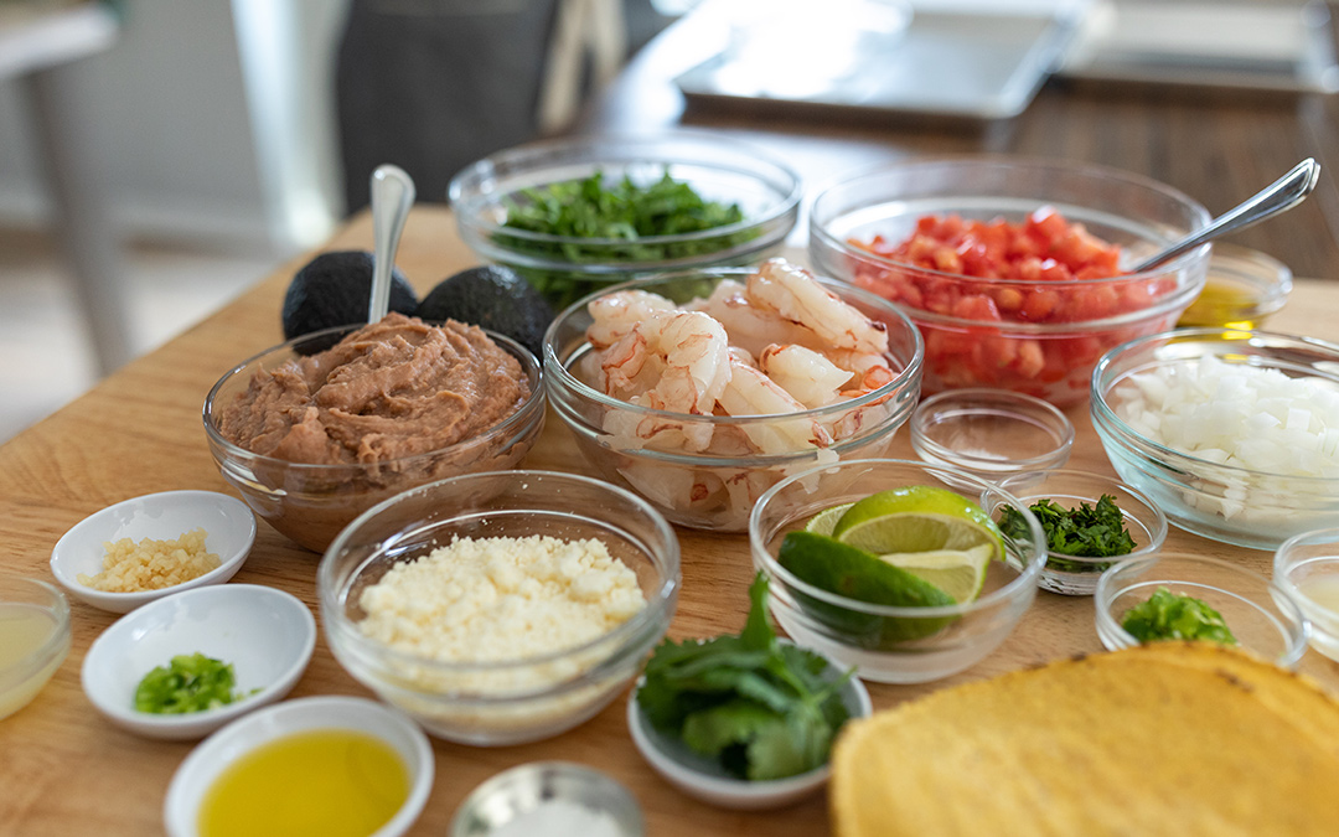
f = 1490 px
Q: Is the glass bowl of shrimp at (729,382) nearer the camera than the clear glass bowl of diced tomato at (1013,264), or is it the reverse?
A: The glass bowl of shrimp.
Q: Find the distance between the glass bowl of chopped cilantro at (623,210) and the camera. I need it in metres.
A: About 0.745 m.
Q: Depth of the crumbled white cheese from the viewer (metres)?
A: About 0.506 m.
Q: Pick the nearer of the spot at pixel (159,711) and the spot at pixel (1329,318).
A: The spot at pixel (159,711).
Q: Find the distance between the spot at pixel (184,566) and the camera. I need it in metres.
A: About 0.558 m.
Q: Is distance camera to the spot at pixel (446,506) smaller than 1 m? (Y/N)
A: Y.
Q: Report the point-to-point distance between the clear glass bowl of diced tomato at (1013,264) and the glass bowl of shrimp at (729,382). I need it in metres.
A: About 0.189 m.
